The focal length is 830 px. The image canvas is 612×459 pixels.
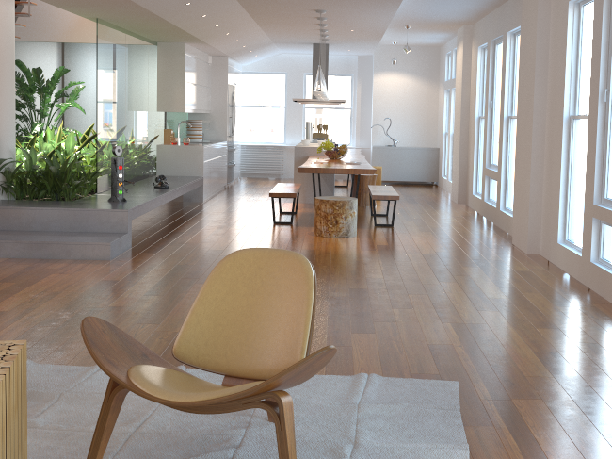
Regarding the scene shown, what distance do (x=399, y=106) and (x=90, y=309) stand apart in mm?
11716

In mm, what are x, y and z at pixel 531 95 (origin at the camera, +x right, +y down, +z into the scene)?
(2174, -1287, 7886)

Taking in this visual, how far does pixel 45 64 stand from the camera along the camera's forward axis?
12.6 m

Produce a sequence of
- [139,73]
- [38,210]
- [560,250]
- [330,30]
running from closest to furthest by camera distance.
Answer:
[560,250] → [38,210] → [139,73] → [330,30]

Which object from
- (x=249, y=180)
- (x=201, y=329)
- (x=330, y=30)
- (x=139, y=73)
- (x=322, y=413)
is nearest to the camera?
(x=201, y=329)

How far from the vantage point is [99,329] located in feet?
10.0

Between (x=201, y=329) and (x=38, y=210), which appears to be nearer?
(x=201, y=329)

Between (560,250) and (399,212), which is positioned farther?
(399,212)

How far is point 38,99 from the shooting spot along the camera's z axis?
41.7ft

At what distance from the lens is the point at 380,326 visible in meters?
5.14

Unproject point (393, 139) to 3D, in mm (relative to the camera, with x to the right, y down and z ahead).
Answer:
(1710, -1773, 16252)

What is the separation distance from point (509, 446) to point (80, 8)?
6573 millimetres

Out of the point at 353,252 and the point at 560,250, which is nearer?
the point at 560,250

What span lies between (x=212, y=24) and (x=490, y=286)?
5487 millimetres

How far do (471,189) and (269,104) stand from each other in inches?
246

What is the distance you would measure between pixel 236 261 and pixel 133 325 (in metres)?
1.92

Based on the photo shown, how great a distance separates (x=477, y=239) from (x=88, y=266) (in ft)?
13.4

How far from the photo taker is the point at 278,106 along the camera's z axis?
17073mm

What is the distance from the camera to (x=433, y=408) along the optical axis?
3.67 m

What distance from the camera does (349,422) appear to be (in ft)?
11.5

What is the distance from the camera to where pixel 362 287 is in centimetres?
629

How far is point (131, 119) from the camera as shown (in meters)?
10.6

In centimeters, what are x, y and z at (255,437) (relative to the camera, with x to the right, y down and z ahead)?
(-19, 81, 333)
